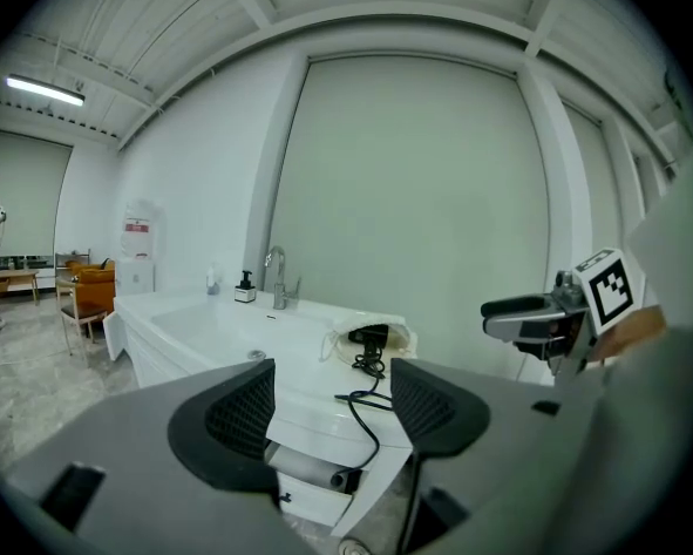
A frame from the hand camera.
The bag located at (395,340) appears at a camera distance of forty-seven centimetres.
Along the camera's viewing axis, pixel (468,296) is seventy-six centimetres out.
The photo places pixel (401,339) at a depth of forty-four centimetres.
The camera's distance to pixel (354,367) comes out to thirty-nine centimetres.
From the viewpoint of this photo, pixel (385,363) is forty-one centimetres away.
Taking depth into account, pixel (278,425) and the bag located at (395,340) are thirty-five centimetres apart.
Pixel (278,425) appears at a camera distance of twenty-six centimetres.
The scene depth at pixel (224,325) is sixty-seven centimetres.
